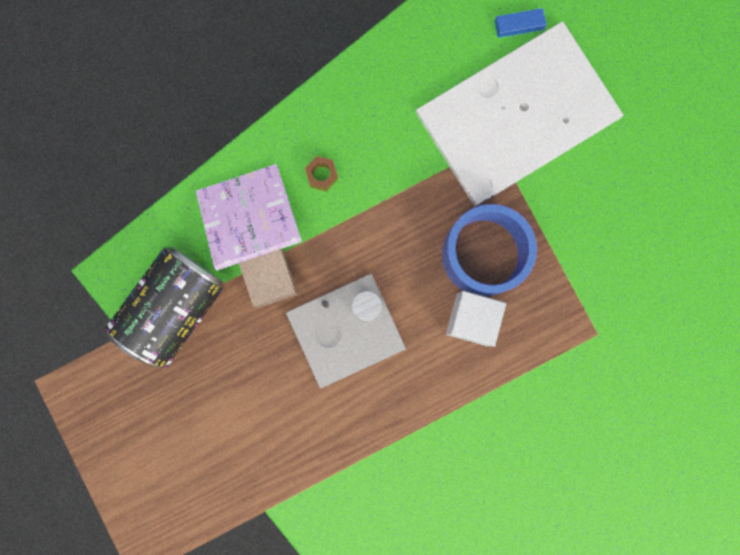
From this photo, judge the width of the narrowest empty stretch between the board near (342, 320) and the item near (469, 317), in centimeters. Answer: 5
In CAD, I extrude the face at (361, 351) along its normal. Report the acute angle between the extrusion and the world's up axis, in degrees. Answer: 0
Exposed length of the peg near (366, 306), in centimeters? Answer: 4
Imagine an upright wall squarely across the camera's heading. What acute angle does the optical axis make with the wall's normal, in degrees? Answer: 84
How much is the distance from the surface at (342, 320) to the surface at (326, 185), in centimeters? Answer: 15
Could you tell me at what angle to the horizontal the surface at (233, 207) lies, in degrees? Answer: 23
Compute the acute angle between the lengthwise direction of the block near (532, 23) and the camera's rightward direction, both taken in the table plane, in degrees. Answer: 10
